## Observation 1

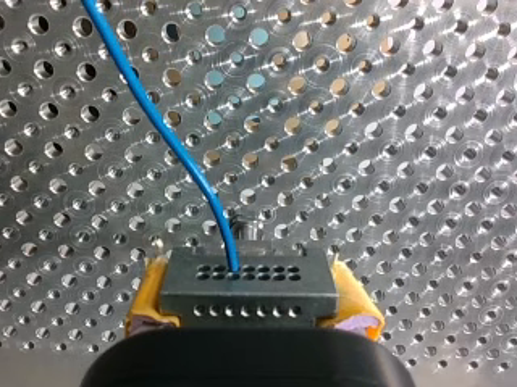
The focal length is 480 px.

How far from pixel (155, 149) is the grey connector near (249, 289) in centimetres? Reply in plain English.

Approximately 15.2cm.

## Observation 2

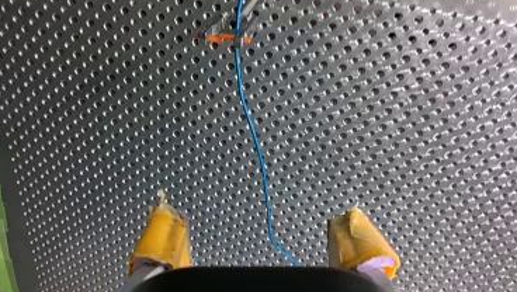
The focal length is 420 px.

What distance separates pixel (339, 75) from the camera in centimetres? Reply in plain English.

It's roughly 46.0cm from the lens.

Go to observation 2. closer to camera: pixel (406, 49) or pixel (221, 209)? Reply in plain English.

Pixel (406, 49), I think.

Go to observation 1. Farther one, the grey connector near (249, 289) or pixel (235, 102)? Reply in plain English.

My answer is pixel (235, 102).

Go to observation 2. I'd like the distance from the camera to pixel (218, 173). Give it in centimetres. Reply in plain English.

Somewhere near 54.7cm.

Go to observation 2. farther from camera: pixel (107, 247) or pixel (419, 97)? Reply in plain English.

I think pixel (107, 247).

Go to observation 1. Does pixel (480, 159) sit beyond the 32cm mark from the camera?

Nope

